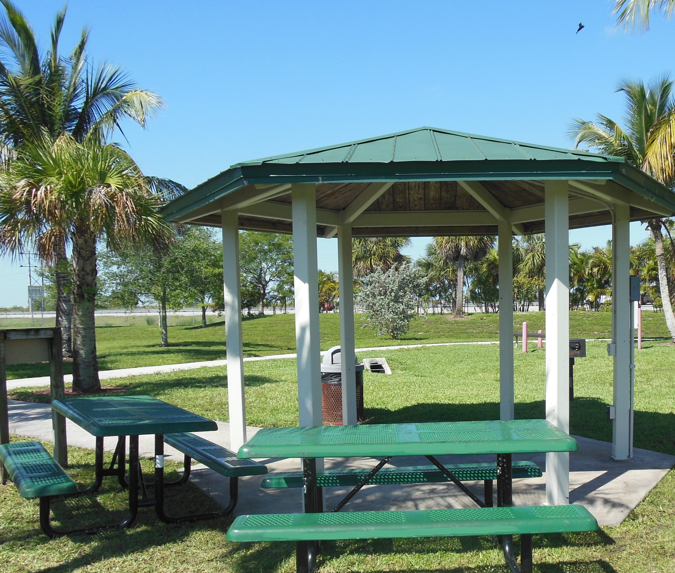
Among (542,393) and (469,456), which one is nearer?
(469,456)

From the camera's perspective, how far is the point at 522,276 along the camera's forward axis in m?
44.0

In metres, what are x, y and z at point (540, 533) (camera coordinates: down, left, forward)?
(1.51, -1.24, 3.60)

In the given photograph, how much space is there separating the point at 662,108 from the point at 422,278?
10953 mm

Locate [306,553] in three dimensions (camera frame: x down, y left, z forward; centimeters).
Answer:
(154, 18, 343)

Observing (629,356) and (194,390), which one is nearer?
(629,356)

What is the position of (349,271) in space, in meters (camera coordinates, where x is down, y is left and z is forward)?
(-0.19, -0.15, 7.66)

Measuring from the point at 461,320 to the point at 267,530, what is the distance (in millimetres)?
31734

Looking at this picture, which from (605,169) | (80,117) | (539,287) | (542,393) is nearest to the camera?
(605,169)

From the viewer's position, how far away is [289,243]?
5203cm

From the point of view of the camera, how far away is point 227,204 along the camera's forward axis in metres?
5.82

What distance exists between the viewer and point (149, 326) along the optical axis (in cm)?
4173

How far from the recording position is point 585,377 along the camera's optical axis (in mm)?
13062

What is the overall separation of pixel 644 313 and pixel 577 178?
34615 mm

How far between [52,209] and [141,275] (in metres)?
13.5

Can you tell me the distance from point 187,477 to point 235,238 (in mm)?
2419

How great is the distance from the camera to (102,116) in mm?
13439

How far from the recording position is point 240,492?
540 centimetres

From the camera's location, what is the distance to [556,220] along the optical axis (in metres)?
4.58

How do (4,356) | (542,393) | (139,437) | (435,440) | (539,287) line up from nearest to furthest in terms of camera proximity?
(435,440)
(4,356)
(139,437)
(542,393)
(539,287)

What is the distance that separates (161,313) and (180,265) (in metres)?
2.57

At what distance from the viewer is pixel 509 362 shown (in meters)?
7.47

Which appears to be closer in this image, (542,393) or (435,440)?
(435,440)
